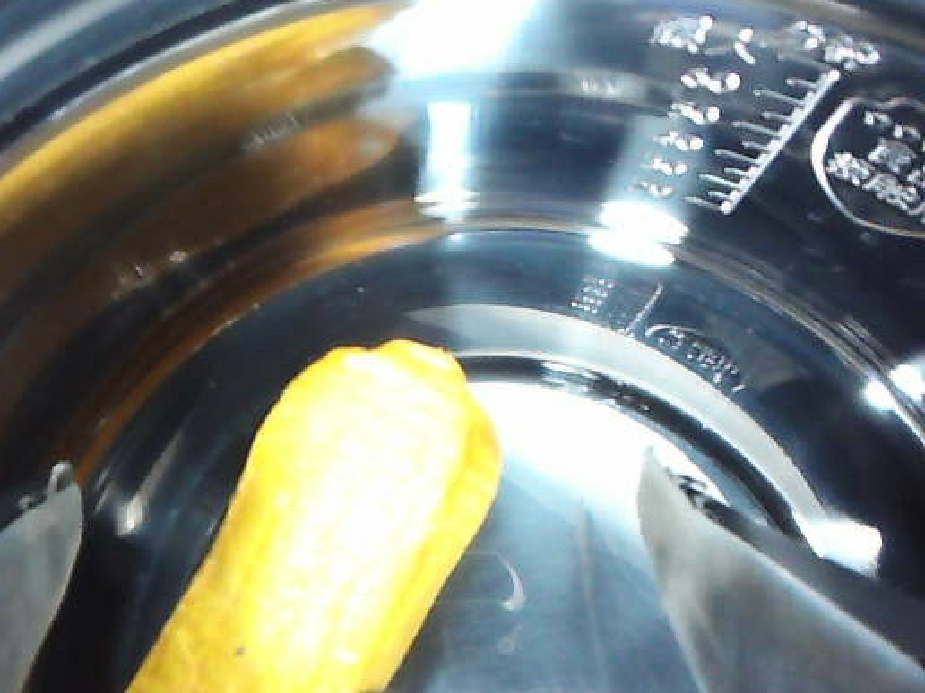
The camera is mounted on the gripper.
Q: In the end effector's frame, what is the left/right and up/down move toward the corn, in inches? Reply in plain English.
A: Shift 0.2 inches to the left and 0.3 inches down.
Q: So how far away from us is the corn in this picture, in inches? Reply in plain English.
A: It's roughly 5.0 inches from the lens.
